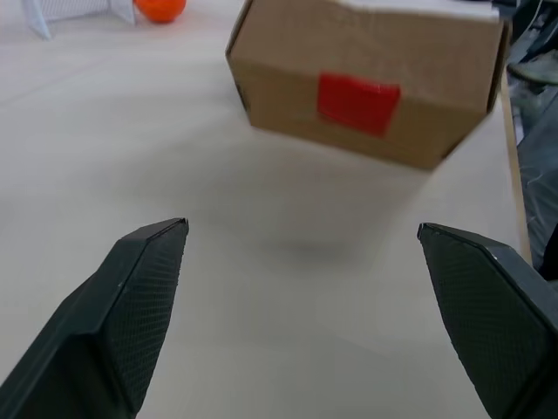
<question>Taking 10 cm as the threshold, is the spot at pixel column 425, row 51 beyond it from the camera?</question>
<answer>yes</answer>
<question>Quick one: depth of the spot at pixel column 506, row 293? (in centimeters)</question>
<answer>about 6.5 cm</answer>
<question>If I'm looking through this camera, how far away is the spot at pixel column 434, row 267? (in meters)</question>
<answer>about 0.095 m</answer>
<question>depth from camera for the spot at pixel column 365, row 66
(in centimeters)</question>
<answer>about 20.5 cm</answer>
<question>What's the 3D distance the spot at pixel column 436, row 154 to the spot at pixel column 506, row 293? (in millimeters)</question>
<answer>about 186 mm</answer>
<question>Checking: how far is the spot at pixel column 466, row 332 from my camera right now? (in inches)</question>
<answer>about 3.0 in</answer>
